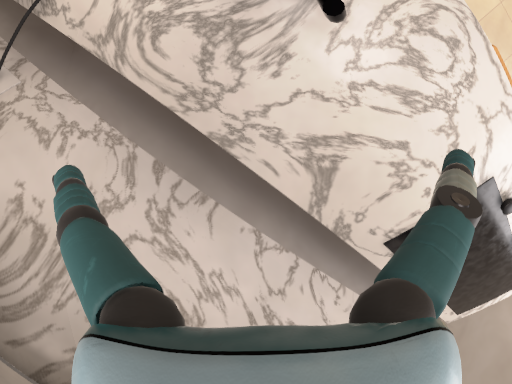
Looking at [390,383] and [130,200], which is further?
[130,200]

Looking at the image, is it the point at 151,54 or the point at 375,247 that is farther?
the point at 375,247

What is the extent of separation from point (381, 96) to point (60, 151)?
0.756 meters

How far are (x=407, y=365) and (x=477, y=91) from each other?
2.036ft

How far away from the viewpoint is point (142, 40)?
0.474 meters

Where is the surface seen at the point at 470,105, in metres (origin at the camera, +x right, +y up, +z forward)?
(0.469, 0.189, 0.401)

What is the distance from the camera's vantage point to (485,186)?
1.645 feet

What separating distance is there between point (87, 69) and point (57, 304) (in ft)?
3.229

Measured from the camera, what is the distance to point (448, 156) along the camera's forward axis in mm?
94

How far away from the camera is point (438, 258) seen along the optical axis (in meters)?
0.046

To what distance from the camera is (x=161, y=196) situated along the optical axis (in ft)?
2.131

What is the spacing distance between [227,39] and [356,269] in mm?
1299

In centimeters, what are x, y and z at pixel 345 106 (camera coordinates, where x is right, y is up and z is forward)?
(18.6, 17.8, 49.3)

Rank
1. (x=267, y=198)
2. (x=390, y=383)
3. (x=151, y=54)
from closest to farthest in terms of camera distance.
(x=390, y=383) → (x=151, y=54) → (x=267, y=198)

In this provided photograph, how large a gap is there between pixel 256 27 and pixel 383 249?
2.381ft

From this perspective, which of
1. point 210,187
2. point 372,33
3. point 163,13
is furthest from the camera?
point 210,187

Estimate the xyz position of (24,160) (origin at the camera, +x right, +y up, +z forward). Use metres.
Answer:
(-0.551, 0.075, 0.433)

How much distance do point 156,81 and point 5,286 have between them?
558mm

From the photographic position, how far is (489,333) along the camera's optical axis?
4.161ft

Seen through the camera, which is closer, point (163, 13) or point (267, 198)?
point (163, 13)

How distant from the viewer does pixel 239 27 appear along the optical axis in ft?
1.410

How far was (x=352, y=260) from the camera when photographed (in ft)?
4.399

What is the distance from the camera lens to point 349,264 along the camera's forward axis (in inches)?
51.24
